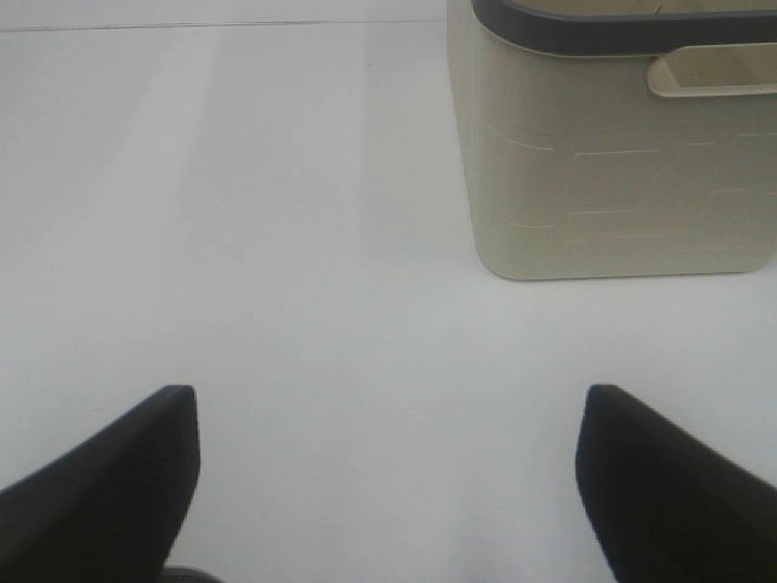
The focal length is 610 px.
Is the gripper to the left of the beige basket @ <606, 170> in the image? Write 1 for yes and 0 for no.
1
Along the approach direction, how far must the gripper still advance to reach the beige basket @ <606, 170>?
26.2 cm in the pointing direction.
